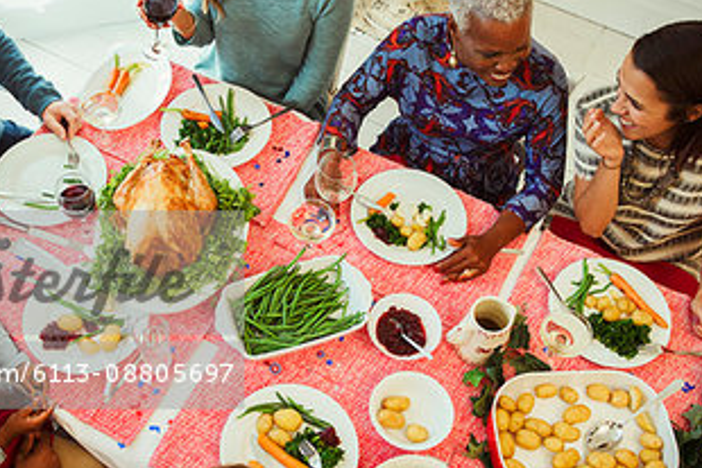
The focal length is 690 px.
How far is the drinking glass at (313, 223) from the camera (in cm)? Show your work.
Opposite edges: (289, 222), (337, 222)
Physical size ≈ 14.0 cm
Apparent size = 337 − 289 = 48 px
Distance = focal length × physical size ÷ apparent size = 690 × 14.0 ÷ 48 = 201.2 cm
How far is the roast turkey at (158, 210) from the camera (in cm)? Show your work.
Opposite edges: (155, 146), (155, 274)
Physical size ≈ 33.1 cm
Apparent size = 274 − 146 = 128 px
Distance = focal length × physical size ÷ apparent size = 690 × 33.1 ÷ 128 = 178.4 cm
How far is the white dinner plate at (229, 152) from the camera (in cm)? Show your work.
Opposite edges: (159, 124), (272, 125)
Physical size ≈ 36.6 cm
Apparent size = √((272 − 159)² + (125 − 124)²) = 113 px
Distance = focal length × physical size ÷ apparent size = 690 × 36.6 ÷ 113 = 223.5 cm
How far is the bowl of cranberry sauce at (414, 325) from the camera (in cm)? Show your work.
Opposite edges: (366, 326), (442, 326)
Physical size ≈ 20.7 cm
Apparent size = 442 − 366 = 76 px
Distance = focal length × physical size ÷ apparent size = 690 × 20.7 ÷ 76 = 187.9 cm
